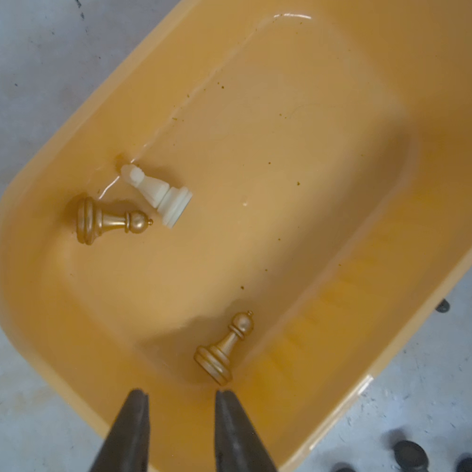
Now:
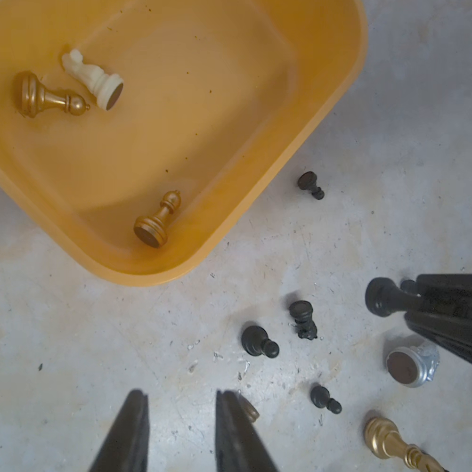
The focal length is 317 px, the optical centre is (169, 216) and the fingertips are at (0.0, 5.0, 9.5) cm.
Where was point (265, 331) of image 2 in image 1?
out of view
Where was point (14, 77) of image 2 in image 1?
[69, 203]
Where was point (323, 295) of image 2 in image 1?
[440, 431]
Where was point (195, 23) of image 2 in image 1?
[280, 97]
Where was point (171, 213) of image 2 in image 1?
[241, 340]
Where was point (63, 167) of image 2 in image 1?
[123, 292]
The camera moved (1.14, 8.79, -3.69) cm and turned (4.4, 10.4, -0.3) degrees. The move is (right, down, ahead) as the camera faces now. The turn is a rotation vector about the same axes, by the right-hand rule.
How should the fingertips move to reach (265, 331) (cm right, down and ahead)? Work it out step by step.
In image 1: out of view, so can't triangulate
Depth ≈ 24.0 cm
Right of the camera ≈ 7.3 cm
Down from the camera ≈ 8.2 cm
Offset = (right, down, depth) - fingertips = (7.3, 8.2, 24.0) - (0.0, 5.0, 9.5) = (7.3, 3.2, 14.5) cm
Between the fingers? no
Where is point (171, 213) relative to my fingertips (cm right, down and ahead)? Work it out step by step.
In image 1: (241, 340)
Lens distortion: small
Without the rotation = (241, 340) rotated by (-4.4, -10.4, 0.3) degrees = (183, 366)
Shift in y = 366 - 213 = 153 px
Pixels from centre = 366 - 216 = 150 px
Depth = (focal length · move down - pixels from centre · move ahead) / shift = (317 · 8.79 - 150 · (-3.69)) / 153 = (2786.43 - (-553.5)) / 153 = 3339.93 / 153 = 21.8 cm
Right of the camera = (x - centre x) · depth / focal length = (171 - 169) · 21.8 / 317 = 0.1 cm
Down from the camera = (y - centre y) · depth / focal length = (213 - 216) · 21.8 / 317 = -0.2 cm
Offset = (right, down, depth) - fingertips = (0.1, -0.2, 21.8) - (0.0, 5.0, 9.5) = (0.1, -5.2, 12.3) cm
Between the fingers? no
